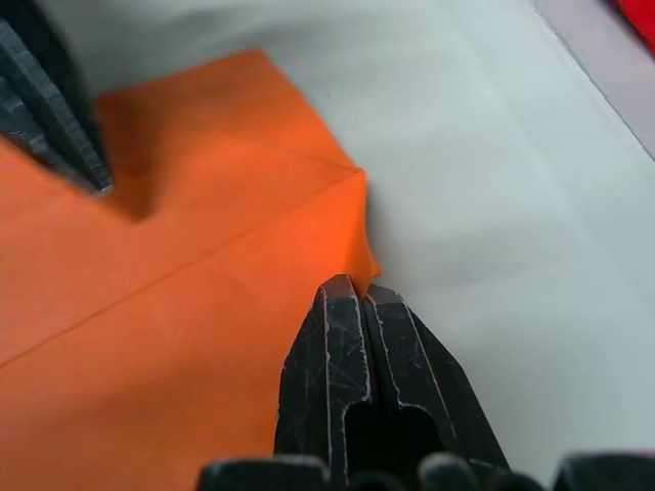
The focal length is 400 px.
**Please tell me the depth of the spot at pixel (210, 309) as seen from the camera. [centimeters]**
Roughly 10.3 cm

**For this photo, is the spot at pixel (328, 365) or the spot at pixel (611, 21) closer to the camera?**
The spot at pixel (328, 365)

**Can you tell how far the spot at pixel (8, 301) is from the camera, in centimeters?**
Roughly 9.7 cm

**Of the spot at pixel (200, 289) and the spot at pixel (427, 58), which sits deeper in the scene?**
The spot at pixel (427, 58)

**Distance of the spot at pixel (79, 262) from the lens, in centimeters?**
Roughly 10.4 cm

